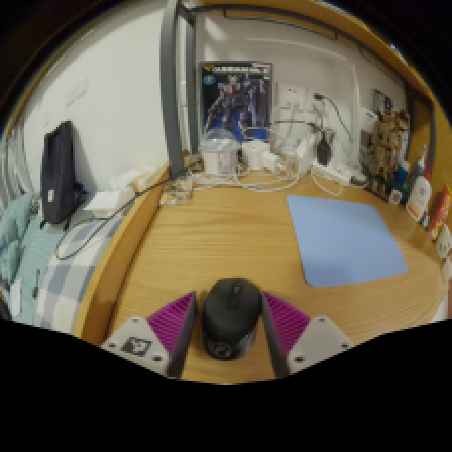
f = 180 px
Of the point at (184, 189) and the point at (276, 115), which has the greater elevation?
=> the point at (276, 115)
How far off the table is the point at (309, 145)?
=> 84 mm
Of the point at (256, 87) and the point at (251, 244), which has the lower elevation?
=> the point at (251, 244)
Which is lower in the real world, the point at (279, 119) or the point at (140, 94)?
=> the point at (279, 119)
